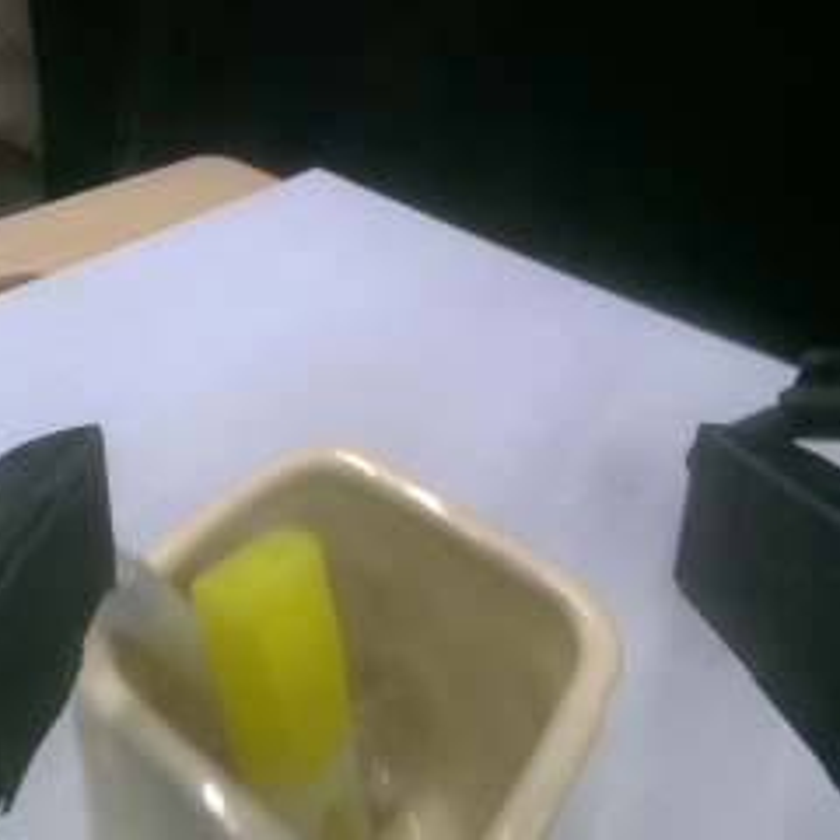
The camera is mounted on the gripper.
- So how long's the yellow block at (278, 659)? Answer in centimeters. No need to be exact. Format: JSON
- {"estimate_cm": 4}
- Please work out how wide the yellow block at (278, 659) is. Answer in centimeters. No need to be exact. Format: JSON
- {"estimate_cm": 2}
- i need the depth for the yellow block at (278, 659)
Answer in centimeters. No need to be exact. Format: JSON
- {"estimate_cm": 12}
